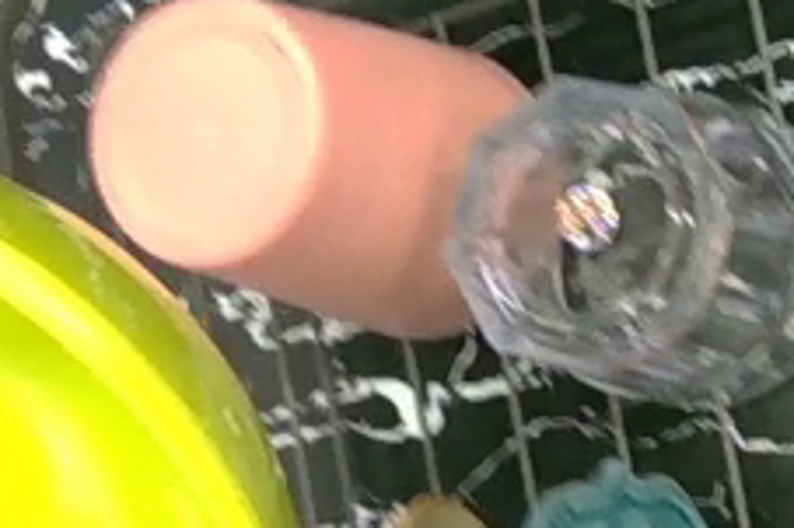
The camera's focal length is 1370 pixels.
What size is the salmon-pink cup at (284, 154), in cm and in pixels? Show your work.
Actual size ≈ 8.7 cm
Opposite edges: (95, 107), (452, 196)
Size in pixels = √((452 − 95)² + (196 − 107)²) = 368 px
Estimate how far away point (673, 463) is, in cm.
40.4
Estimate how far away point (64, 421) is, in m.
0.173
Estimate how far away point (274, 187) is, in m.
0.292
